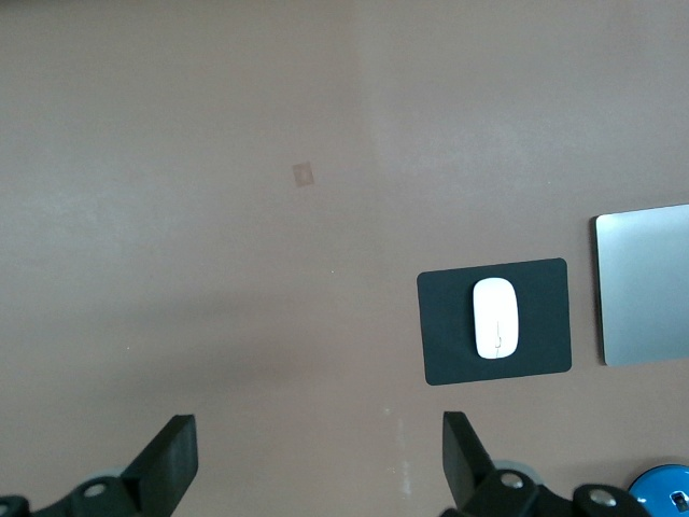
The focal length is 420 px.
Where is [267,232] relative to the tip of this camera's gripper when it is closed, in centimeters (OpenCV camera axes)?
(-9.8, -10.4, 40.2)

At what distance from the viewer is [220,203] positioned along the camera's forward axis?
22.11 inches

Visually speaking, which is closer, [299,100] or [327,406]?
[299,100]

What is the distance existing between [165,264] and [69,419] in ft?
0.895

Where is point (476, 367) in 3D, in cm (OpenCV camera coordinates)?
(18.1, 14.7, 58.6)

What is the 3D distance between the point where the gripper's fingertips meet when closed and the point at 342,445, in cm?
48.0

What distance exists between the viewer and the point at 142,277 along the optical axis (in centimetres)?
57.4

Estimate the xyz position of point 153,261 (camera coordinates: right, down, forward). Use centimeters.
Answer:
(-26.7, -0.3, 57.2)

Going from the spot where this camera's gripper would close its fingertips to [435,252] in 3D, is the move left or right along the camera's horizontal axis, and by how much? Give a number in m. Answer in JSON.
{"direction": "right", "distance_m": 0.129}

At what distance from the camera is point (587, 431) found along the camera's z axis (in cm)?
59.5

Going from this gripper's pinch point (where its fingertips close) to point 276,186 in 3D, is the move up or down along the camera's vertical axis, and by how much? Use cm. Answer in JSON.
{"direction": "up", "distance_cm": 16.4}

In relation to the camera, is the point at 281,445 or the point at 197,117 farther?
the point at 281,445

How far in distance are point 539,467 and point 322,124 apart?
576 mm

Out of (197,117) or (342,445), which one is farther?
(342,445)

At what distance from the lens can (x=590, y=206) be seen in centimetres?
55.9

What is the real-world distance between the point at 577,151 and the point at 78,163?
669 mm

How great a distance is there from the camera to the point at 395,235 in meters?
0.565

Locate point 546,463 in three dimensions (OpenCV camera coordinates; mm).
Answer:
(288, 291, 601)

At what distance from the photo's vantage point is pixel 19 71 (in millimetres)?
543

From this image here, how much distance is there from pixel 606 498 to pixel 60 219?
663mm

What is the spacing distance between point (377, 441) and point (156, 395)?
1.060 ft

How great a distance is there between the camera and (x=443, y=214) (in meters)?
0.562

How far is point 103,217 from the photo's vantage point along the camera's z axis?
0.565m

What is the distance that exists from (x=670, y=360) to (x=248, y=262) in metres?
0.604

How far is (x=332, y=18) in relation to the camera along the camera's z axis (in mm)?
533
